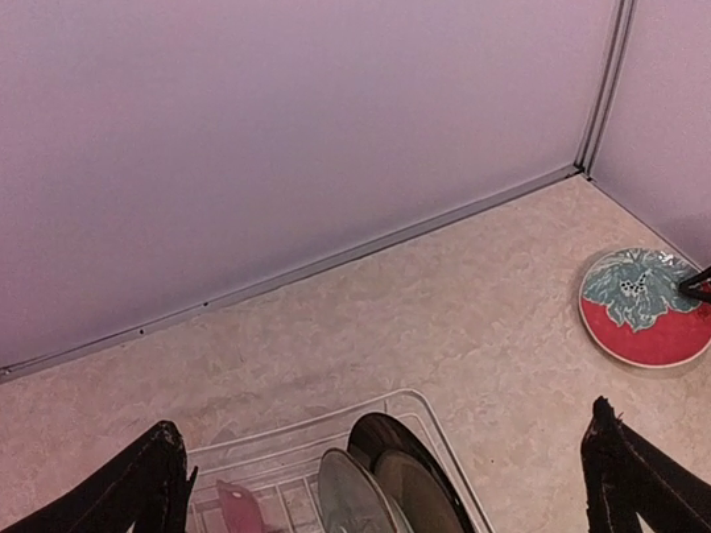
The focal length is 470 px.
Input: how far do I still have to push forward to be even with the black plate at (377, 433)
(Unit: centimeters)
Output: Roughly 15.7cm.
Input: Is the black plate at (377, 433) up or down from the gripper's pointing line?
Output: Down.
